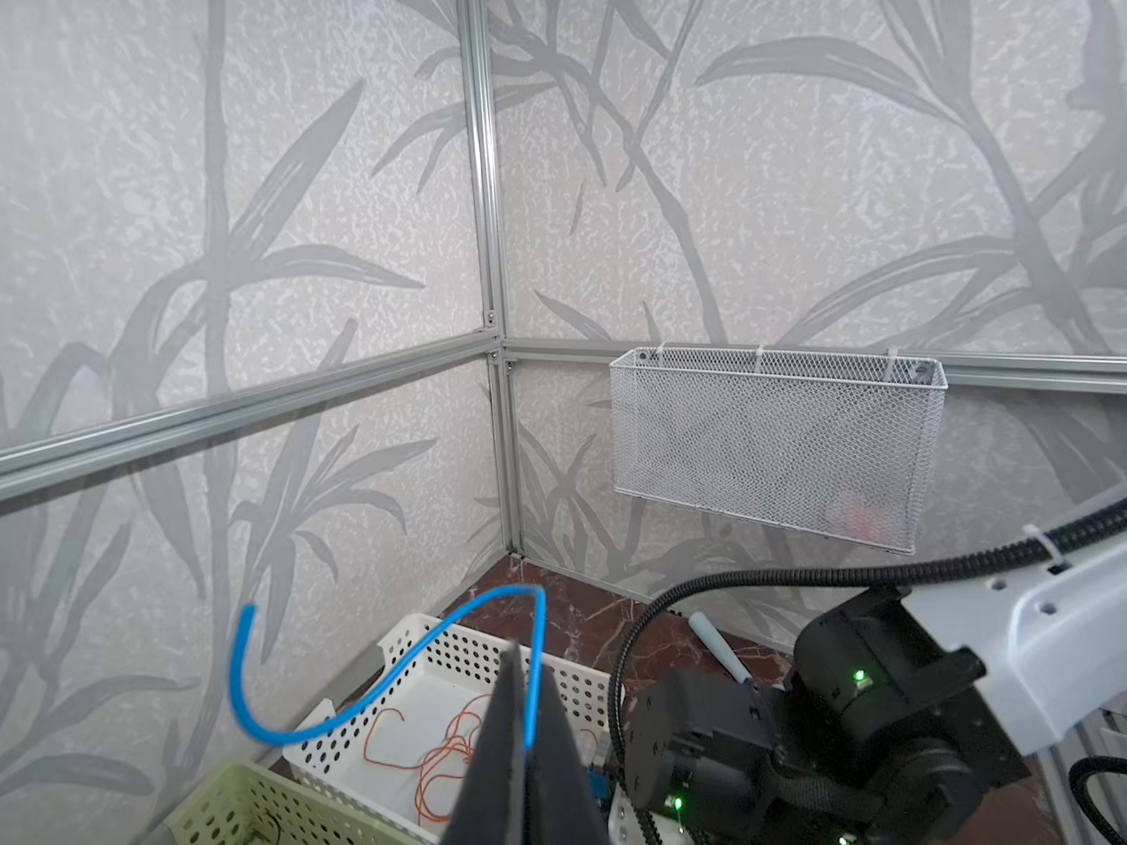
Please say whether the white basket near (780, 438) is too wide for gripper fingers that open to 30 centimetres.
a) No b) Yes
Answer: a
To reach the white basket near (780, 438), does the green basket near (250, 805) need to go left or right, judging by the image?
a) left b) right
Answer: b
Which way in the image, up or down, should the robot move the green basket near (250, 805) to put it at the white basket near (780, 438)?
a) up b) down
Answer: a
